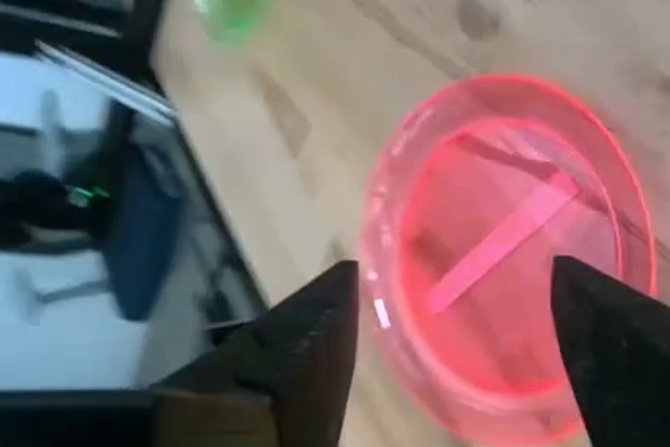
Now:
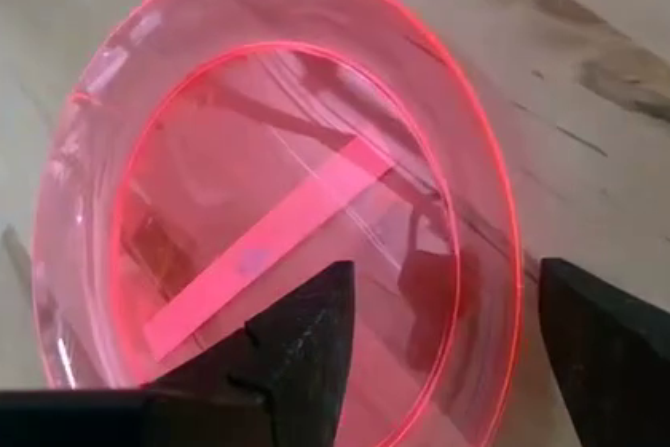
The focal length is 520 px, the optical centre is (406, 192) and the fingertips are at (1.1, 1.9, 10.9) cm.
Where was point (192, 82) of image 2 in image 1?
[452, 145]
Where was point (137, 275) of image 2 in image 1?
[421, 264]
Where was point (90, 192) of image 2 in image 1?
[390, 216]
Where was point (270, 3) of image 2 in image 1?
[497, 99]
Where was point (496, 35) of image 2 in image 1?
[637, 111]
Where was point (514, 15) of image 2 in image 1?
[648, 98]
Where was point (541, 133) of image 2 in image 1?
[668, 169]
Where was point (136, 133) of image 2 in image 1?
[417, 178]
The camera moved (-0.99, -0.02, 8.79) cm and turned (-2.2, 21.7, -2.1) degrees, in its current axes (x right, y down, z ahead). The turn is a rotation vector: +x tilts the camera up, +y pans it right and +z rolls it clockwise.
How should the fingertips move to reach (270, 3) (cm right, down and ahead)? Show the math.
Match in image 1: (497, 99)
Lens distortion: small
Corrected for the turn = (497, 99) rotated by (2.2, -21.7, 2.1) degrees = (301, 77)
Shift in y = 77 − 3 = 74 px
Pixels from centre = 77 − 192 = -115 px
Depth = (focal length × move down − pixels from centre × move ahead) ÷ shift = (520 × (-0.02) − (-115) × 8.79) ÷ 74 = (-10.4 − (-1010.85)) ÷ 74 = 1000.45 ÷ 74 = 13.5 cm
Right of the camera = (x − centre x) × depth ÷ focal length = (270 − 406) × 13.5 ÷ 520 = -3.5 cm
Down from the camera = (y − centre y) × depth ÷ focal length = (3 − 192) × 13.5 ÷ 520 = -4.9 cm
From the fingertips = (right, down, depth) − fingertips = (-3.5, -4.9, 13.5) − (1.1, 1.9, 10.9) = (-4.6, -6.8, 2.6) cm
Between the fingers? no
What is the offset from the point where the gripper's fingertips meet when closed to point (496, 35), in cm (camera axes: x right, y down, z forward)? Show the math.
Match in image 1: (637, 111)
Lens distortion: small
Corrected for the turn = (637, 111) rotated by (2.2, -21.7, 2.1) degrees = (430, 103)
Shift in y = 103 − 35 = 68 px
Pixels from centre = 103 − 192 = -89 px
Depth = (focal length × move down − pixels from centre × move ahead) ÷ shift = (520 × (-0.02) − (-89) × 8.79) ÷ 68 = (-10.4 − (-782.31)) ÷ 68 = 771.91 ÷ 68 = 11.4 cm
Right of the camera = (x − centre x) × depth ÷ focal length = (496 − 406) × 11.4 ÷ 520 = 2.0 cm
Down from the camera = (y − centre y) × depth ÷ focal length = (35 − 192) × 11.4 ÷ 520 = -3.4 cm
From the fingertips = (right, down, depth) − fingertips = (2.0, -3.4, 11.4) − (1.1, 1.9, 10.9) = (0.9, -5.3, 0.5) cm
Between the fingers? no
